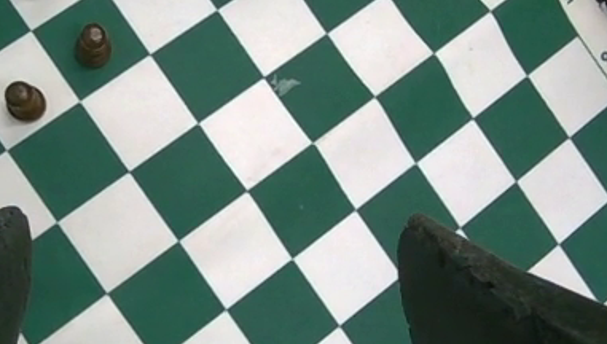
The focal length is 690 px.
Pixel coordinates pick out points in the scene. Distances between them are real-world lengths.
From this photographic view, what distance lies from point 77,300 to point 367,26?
179 mm

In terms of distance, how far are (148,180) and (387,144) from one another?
0.365ft

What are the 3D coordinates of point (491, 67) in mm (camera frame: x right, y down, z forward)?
(89, -51, 343)

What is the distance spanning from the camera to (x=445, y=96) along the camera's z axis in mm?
335

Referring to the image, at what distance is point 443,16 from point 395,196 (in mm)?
90

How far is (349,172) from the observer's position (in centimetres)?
31.9

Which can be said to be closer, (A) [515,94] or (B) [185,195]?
(B) [185,195]

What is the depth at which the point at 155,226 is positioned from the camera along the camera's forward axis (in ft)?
0.960

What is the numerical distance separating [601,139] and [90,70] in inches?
9.85

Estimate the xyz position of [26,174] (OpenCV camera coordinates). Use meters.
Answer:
(-0.116, 0.001, 0.278)

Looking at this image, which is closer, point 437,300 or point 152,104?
point 437,300

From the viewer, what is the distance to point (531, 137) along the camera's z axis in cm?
34.7

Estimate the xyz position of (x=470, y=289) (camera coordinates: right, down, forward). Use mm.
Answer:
(25, 18, 110)

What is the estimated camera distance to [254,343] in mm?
303

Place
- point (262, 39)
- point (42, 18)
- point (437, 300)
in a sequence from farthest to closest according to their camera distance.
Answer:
point (262, 39) > point (42, 18) > point (437, 300)

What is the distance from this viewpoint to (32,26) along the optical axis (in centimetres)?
28.2

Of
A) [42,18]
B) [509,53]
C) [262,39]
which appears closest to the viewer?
[42,18]

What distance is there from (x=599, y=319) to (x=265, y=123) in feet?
0.743

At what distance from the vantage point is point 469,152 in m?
0.337

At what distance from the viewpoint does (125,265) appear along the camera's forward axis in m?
0.288

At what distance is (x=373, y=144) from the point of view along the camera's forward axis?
32.3 centimetres
